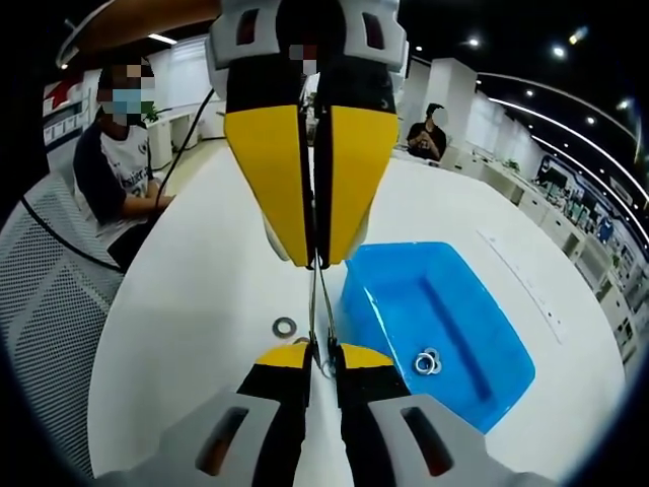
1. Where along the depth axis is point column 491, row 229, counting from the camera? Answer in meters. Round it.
The depth is 0.39 m.
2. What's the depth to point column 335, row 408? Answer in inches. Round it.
Roughly 5 in from the viewpoint.
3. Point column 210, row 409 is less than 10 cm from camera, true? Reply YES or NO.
YES
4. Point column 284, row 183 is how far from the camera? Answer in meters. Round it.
About 0.05 m from the camera.
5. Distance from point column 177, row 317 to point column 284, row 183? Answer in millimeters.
My estimate is 169 mm.
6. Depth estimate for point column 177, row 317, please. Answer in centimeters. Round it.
The depth is 15 cm.
